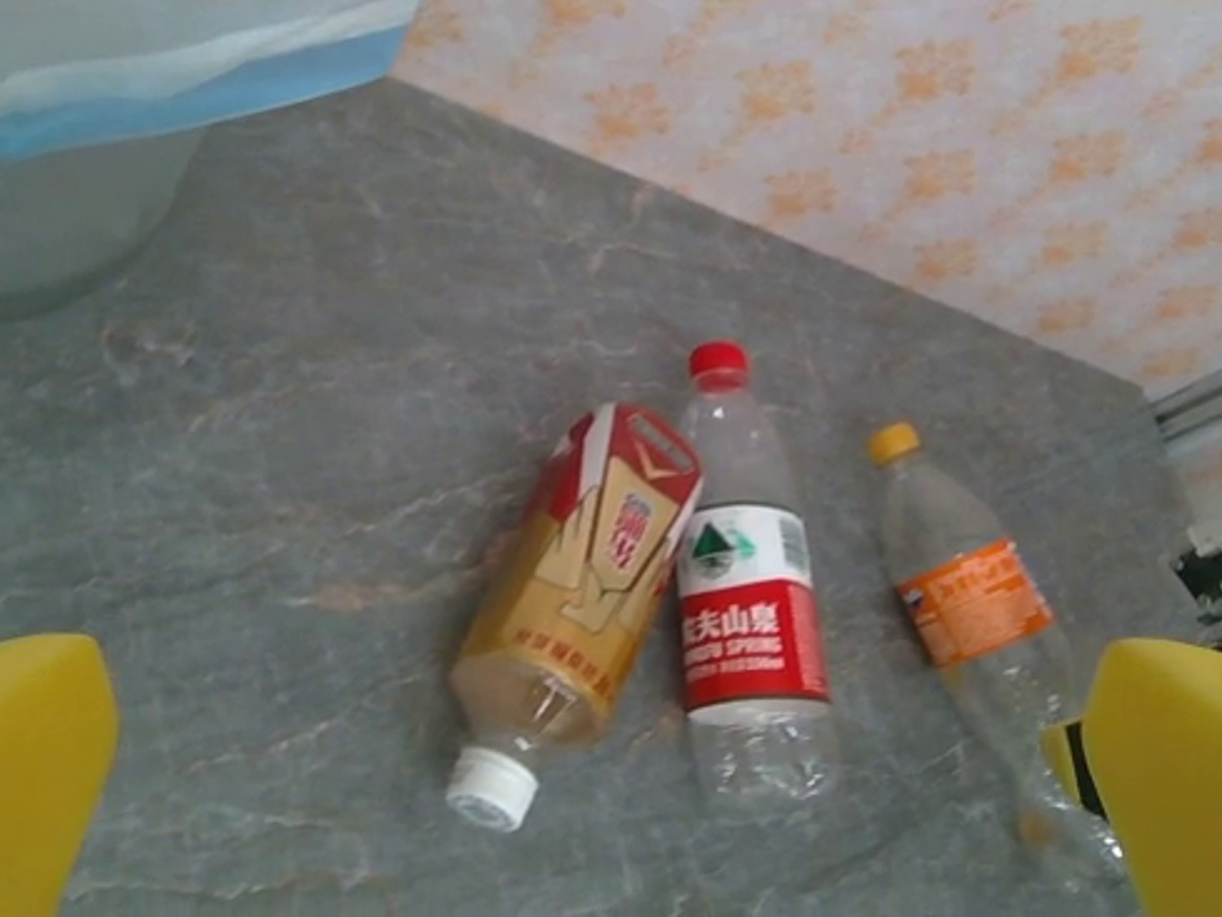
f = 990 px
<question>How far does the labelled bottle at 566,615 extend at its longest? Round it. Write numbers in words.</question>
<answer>seven inches</answer>
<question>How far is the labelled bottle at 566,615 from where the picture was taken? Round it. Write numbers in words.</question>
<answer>fifteen inches</answer>
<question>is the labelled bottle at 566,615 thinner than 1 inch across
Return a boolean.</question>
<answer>false</answer>
